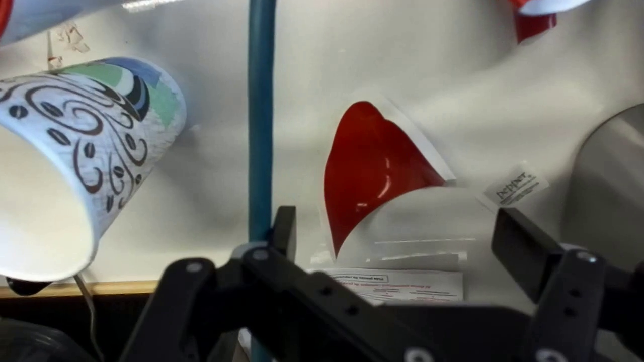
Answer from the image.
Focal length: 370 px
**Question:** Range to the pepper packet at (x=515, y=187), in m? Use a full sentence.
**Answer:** The range from the camera to the pepper packet at (x=515, y=187) is 0.243 meters.

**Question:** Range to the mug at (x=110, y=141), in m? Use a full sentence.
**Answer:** The range from the camera to the mug at (x=110, y=141) is 0.160 meters.

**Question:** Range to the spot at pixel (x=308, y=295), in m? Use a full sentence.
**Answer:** The range from the camera to the spot at pixel (x=308, y=295) is 0.089 meters.

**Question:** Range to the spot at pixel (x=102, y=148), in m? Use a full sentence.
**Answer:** The range from the camera to the spot at pixel (x=102, y=148) is 0.154 meters.

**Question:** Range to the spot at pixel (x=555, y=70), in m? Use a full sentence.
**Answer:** The range from the camera to the spot at pixel (x=555, y=70) is 0.202 meters.

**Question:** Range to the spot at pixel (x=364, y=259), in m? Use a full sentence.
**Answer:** The range from the camera to the spot at pixel (x=364, y=259) is 0.294 meters.

